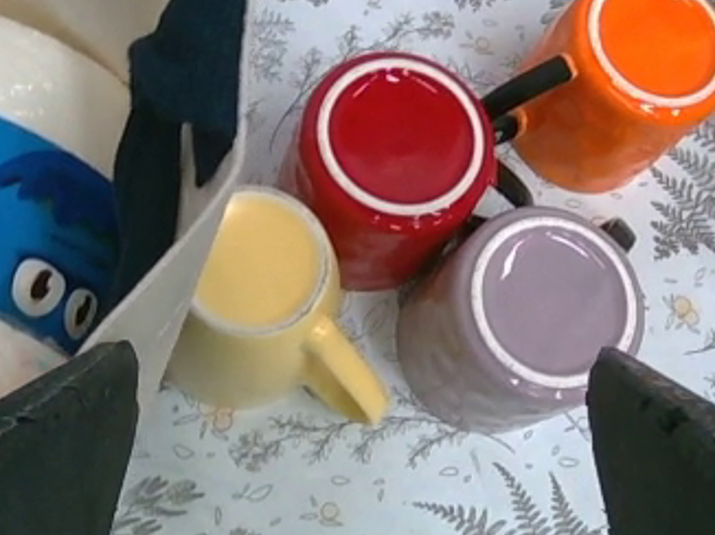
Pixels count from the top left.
Question: In standard image pixel coordinates, would the check x(the orange mug @ [634, 66]) > x(the mauve mug @ [507, 325]) pass?
Answer: Yes

Question: If I nudge the mauve mug @ [507, 325] horizontally to decrease its separation from the gripper, does it move right or left?
Answer: Left

Question: To approach the orange mug @ [634, 66] from its side facing toward the gripper, should you come in from the left or right, in the camera's view?
Answer: Left

